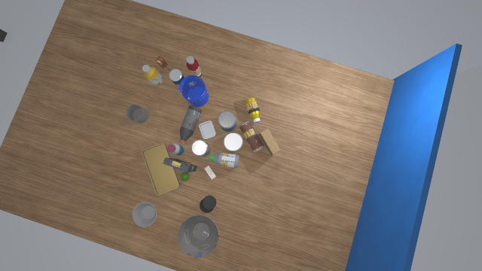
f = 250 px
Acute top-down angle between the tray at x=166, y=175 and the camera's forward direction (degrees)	21
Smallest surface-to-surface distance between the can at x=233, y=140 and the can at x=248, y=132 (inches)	0.5
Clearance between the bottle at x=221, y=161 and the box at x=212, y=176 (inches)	0.9
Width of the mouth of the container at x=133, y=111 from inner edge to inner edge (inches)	2.8
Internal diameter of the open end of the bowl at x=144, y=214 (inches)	3.7
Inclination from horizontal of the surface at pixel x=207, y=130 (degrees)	1
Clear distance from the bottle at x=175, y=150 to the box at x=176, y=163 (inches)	0.7
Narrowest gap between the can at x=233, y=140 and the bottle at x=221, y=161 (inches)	0.4
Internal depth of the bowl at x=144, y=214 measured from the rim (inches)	1.7
